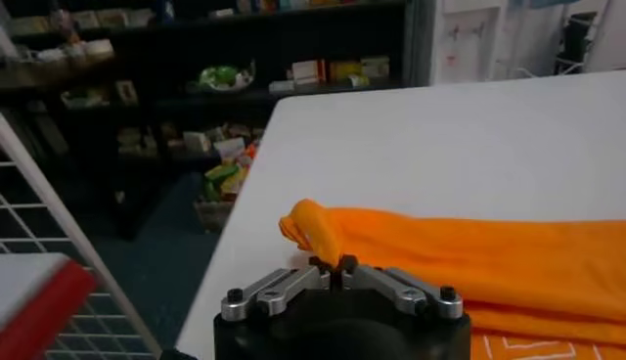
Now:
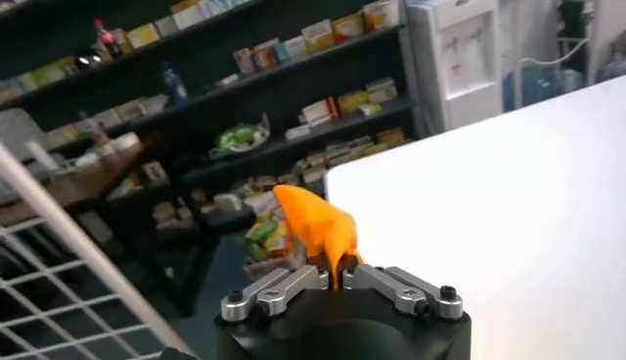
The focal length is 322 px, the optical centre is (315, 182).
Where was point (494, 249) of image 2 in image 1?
[405, 185]
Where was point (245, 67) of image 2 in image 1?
[243, 4]
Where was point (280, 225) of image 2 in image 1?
[240, 171]
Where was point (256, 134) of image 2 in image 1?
[239, 77]
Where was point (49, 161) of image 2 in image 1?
[9, 48]
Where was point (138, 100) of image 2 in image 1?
[122, 9]
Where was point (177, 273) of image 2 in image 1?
[127, 199]
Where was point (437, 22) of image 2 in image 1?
[443, 5]
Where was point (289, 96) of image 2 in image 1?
[281, 47]
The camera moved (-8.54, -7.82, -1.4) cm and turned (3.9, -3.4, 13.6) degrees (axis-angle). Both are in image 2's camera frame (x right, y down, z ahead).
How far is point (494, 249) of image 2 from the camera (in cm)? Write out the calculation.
In image 1: (405, 185)
Lens distortion: small
With the camera's turn undone = (405, 185) rotated by (-3.9, 3.4, -13.6) degrees = (427, 183)
Shift in x = 427 − 494 = -67 px
Pixels from centre = 427 − 315 = 112 px
Depth = (focal length × move right − pixels from centre × move ahead) / shift = (322 × (-8.54) − 112 × (-1.4)) / (-67) = (-2749.88 − (-156.8)) / (-67) = -2593.08 / (-67) = 38.7 cm
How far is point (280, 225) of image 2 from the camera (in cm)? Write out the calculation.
In image 1: (240, 171)
Lens distortion: small
With the camera's turn undone = (240, 171) rotated by (-3.9, 3.4, -13.6) degrees = (262, 208)
Shift in x = 262 − 280 = -18 px
Pixels from centre = 262 − 315 = -53 px
Depth = (focal length × move right − pixels from centre × move ahead) / shift = (322 × (-8.54) − (-53) × (-1.4)) / (-18) = (-2749.88 − 74.2) / (-18) = -2824.08 / (-18) = 156.9 cm
